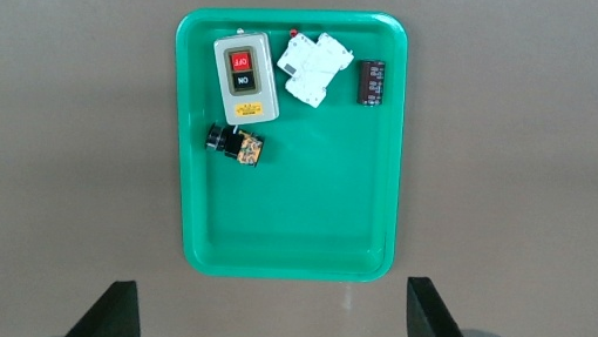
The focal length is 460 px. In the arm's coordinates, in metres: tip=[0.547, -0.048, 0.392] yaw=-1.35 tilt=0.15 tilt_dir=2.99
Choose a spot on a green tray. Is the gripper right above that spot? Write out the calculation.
Green tray: pixel (312, 213)
Spot straight below the gripper: (311, 99)
Gap right in the picture ≈ -0.003 m
Gap up in the picture ≈ -0.155 m
Picture right, in the arm's axes = (cos(yaw), sin(yaw)) = (cos(-1.35), sin(-1.35)) = (0.219, -0.976)
Picture up, in the arm's axes = (-sin(yaw), cos(yaw)) = (0.976, 0.219)
Move = gap right × picture right + gap up × picture up = -0.003 × (0.219, -0.976) + (-0.155) × (0.976, 0.219) = (-0.152, -0.031) m
New position = tip + move = (0.547, -0.048) + (-0.152, -0.031) = (0.395, -0.079) m
Distance to move = √((-0.152)² + (-0.031)²) = 0.155 m
Lined up (within 0.02 m)? 0.155 ≥ 0.02, so no
